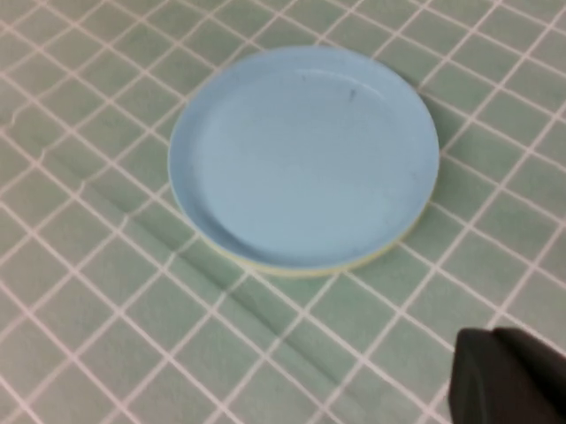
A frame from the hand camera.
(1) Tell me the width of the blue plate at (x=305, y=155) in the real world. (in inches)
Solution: 7.5in
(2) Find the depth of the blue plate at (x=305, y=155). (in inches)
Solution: 15.7in
